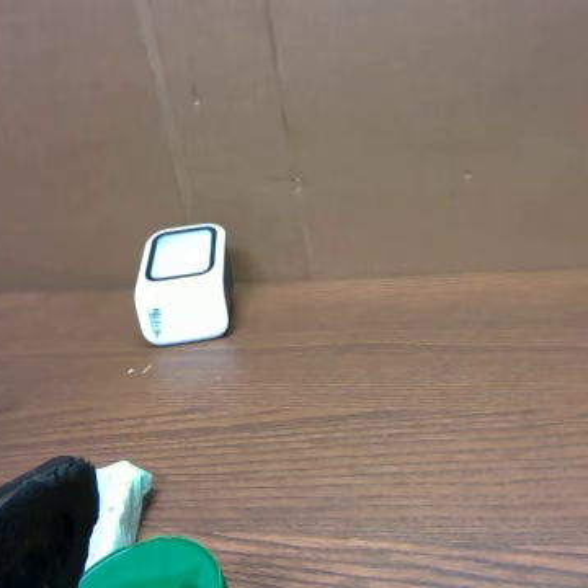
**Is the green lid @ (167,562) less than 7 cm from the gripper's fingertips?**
No.

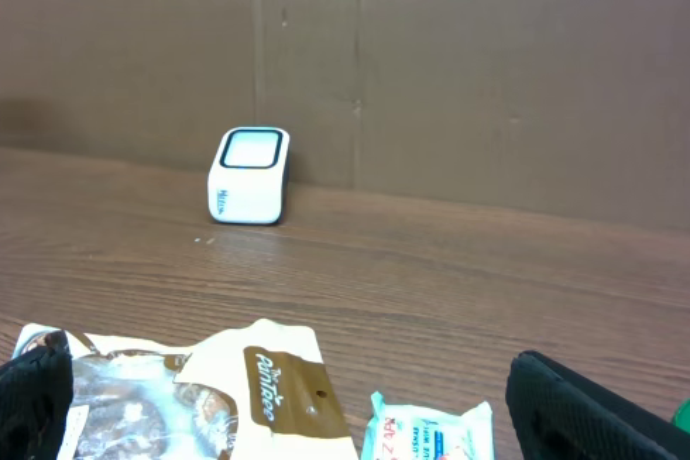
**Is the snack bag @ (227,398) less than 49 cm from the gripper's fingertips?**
Yes.

